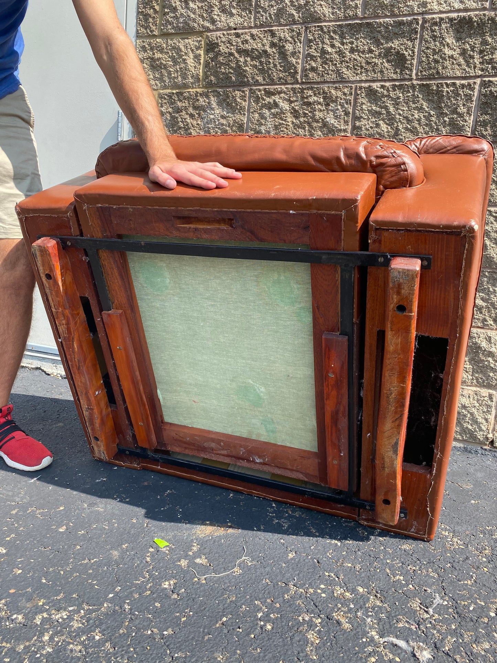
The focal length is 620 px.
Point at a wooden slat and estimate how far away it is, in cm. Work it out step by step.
Position in the image: (323, 313)
Edges: (321, 482), (327, 214)
Apparent size = √((327 - 321)² + (482 - 214)²) = 268 px
Actual size ≈ 57.6 cm
Depth = focal length · actual size / apparent size = 620 · 57.6 / 268 = 133.3 cm
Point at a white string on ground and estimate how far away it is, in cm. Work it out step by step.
Position in the image: (230, 571)
Edges: (197, 577), (250, 559)
Apparent size = √((250 - 197)² + (577 - 559)²) = 56 px
Actual size ≈ 13.3 cm
Depth = focal length · actual size / apparent size = 620 · 13.3 / 56 = 147.2 cm
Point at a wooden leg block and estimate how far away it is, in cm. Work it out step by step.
Position in the image: (395, 383)
Edges: (385, 522), (405, 258)
Apparent size = √((405 - 385)² + (522 - 258)²) = 265 px
Actual size ≈ 56.0 cm
Depth = focal length · actual size / apparent size = 620 · 56.0 / 265 = 131.0 cm
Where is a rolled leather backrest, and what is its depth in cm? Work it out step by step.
Position in the image: (280, 155)
Edges: (103, 152), (421, 163)
Apparent size = √((421 - 103)² + (163 - 152)²) = 318 px
Actual size ≈ 72.0 cm
Depth = focal length · actual size / apparent size = 620 · 72.0 / 318 = 140.4 cm
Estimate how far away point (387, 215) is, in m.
1.234
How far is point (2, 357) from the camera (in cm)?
188.1
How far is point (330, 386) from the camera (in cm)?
139.3
